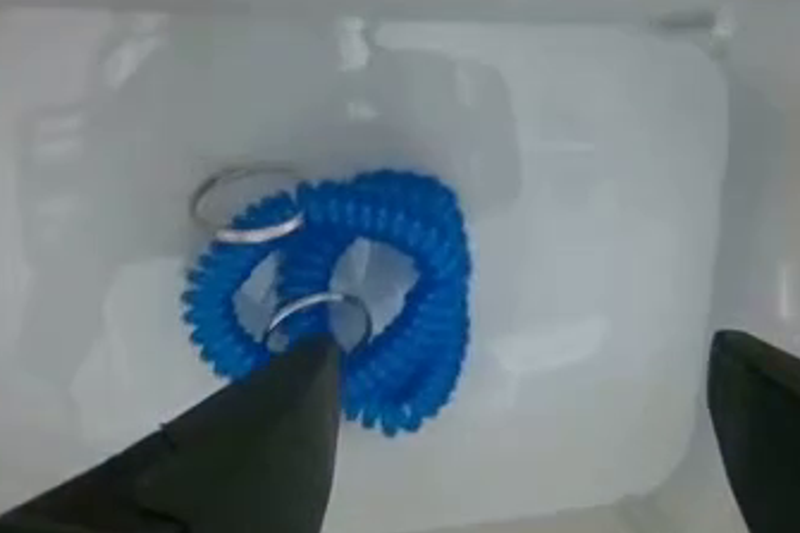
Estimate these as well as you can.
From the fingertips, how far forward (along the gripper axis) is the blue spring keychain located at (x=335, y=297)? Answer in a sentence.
Projected onto the approach axis, the distance from the fingertips to the blue spring keychain located at (x=335, y=297) comes to 5.2 cm.
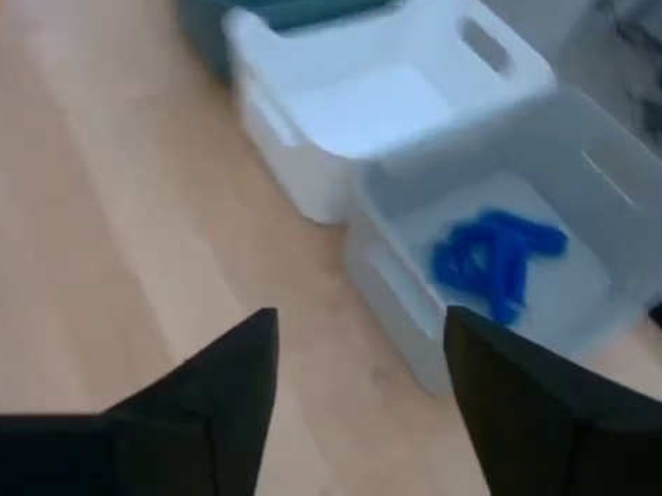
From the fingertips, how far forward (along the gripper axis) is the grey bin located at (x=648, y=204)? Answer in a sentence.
Projected onto the approach axis, the distance from the fingertips to the grey bin located at (x=648, y=204) comes to 18.5 cm.
